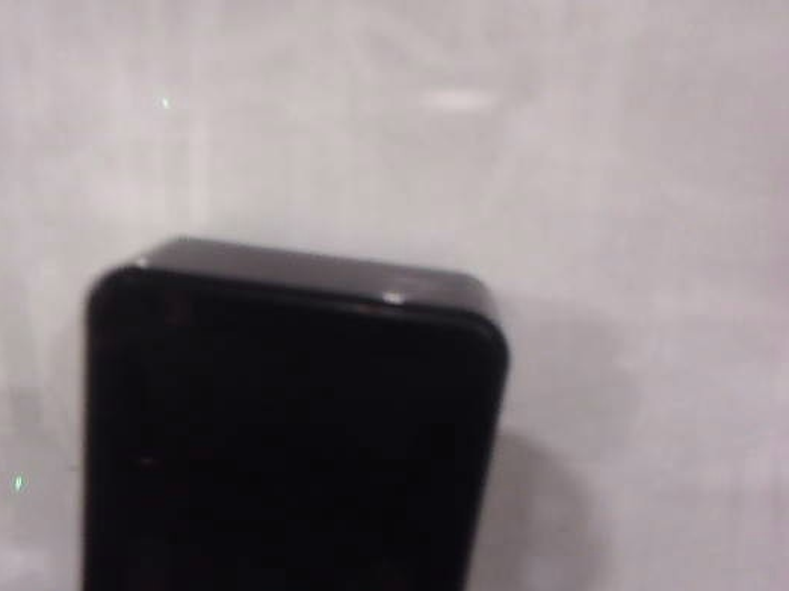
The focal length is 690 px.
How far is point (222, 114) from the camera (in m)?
0.100
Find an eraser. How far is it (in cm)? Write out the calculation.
Position in the image: (287, 484)
Opposite edges: (85, 482), (485, 482)
Size in pixels = 485 - 85 = 400 px
Real size ~ 5.9 cm
Distance from the camera = focal length * real size / size in pixels = 690 * 5.9 / 400 = 10.2 cm
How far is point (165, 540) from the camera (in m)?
0.106
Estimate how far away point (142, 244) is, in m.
0.107
